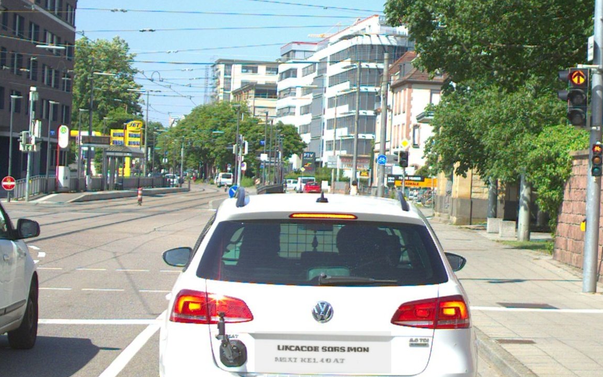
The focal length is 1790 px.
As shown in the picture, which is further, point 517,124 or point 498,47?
point 517,124

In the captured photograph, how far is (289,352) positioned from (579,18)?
97.2 ft

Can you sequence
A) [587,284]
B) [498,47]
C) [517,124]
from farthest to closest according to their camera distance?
[517,124] → [498,47] → [587,284]

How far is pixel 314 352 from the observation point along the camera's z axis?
353 inches

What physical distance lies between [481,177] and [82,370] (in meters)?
56.4

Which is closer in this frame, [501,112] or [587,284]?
[587,284]

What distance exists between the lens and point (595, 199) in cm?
3090

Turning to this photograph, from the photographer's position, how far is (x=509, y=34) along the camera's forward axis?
3587cm

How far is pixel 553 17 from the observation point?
117ft

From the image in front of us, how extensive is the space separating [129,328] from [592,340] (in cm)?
437

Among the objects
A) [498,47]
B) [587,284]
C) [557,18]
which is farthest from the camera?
[498,47]

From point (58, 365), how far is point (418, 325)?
5.71 meters

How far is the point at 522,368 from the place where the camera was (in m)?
13.7

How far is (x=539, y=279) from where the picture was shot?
1103 inches

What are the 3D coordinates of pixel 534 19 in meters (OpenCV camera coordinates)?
(4.79, -3.47, 36.76)

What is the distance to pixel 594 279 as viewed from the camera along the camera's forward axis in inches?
1105

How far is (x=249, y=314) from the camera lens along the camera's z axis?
364 inches

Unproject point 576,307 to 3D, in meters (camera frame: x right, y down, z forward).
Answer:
(3.33, 1.43, 21.61)

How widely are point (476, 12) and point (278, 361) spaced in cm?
2970

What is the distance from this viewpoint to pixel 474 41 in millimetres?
38356

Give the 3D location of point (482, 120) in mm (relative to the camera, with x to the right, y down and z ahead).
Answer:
(6258, -2354, 61833)

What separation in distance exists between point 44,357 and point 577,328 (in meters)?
5.71
